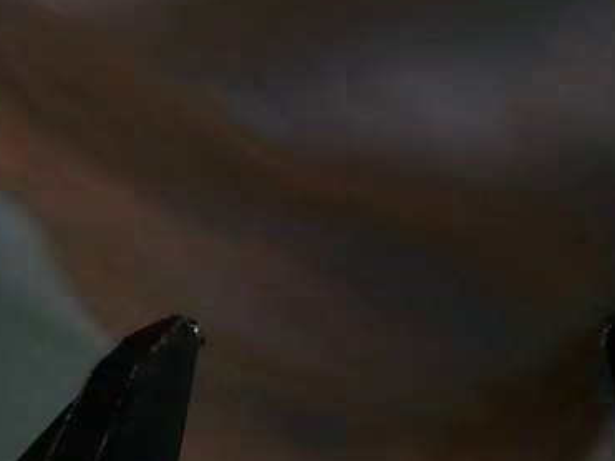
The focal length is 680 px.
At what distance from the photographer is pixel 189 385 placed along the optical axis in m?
0.114

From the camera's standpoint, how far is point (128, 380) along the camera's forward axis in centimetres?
8.4

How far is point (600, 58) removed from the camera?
74mm

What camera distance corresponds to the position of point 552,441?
0.361ft

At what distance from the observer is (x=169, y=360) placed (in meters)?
0.099

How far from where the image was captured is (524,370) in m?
0.109

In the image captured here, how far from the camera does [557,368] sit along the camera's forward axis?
10.6cm
